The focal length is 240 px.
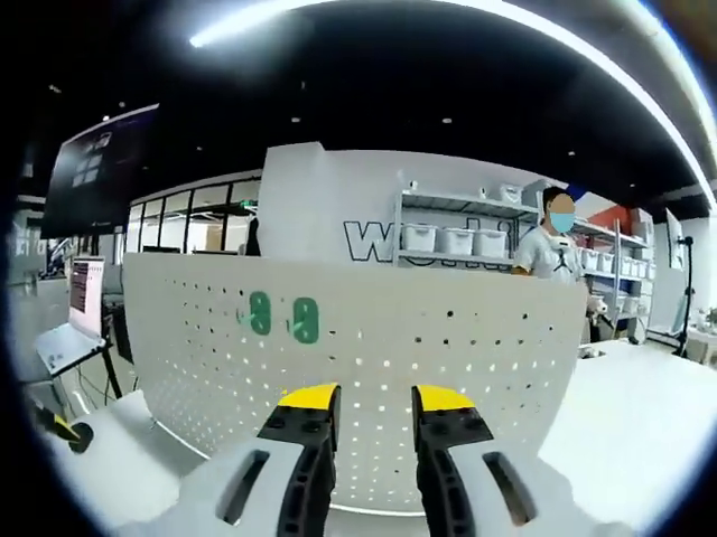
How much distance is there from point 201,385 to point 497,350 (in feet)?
1.204

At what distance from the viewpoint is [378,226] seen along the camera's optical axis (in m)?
2.627

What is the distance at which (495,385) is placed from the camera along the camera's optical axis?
0.194m

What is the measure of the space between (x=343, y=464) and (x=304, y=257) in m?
2.472

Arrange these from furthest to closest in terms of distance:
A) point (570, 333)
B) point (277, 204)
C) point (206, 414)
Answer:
1. point (277, 204)
2. point (206, 414)
3. point (570, 333)

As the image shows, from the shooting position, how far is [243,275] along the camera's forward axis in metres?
0.216

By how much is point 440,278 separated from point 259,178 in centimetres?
387.6

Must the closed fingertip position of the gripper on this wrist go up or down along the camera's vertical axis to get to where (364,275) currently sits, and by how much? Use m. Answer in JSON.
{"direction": "up", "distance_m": 0.054}

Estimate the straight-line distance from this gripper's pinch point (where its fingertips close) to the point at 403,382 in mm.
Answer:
90

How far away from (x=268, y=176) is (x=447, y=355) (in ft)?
9.805

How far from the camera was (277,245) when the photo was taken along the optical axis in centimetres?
253.3

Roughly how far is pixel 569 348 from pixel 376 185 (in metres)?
2.658

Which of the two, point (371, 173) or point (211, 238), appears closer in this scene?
point (371, 173)

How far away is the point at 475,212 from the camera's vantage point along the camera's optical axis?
2.441 meters

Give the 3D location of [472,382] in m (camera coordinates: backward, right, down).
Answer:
(-0.197, 0.095, 0.104)

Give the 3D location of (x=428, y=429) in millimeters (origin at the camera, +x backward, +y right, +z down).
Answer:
(-71, 20, 56)

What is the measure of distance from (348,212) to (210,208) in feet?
8.978

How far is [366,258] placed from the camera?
2.649 metres

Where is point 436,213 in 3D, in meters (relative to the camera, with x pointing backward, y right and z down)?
(-2.543, 0.714, -0.690)

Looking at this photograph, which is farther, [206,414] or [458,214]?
[458,214]

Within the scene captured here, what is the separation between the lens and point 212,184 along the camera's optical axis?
3.251 m

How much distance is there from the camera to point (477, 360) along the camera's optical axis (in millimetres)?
196

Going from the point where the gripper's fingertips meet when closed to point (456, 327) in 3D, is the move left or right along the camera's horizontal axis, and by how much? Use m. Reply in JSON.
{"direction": "right", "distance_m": 0.062}

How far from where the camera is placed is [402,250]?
209.6cm

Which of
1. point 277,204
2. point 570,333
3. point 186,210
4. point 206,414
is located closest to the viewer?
point 570,333

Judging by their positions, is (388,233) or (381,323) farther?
(388,233)

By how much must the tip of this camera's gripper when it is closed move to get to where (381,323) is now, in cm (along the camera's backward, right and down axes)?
(-7.6, -0.4, -1.2)
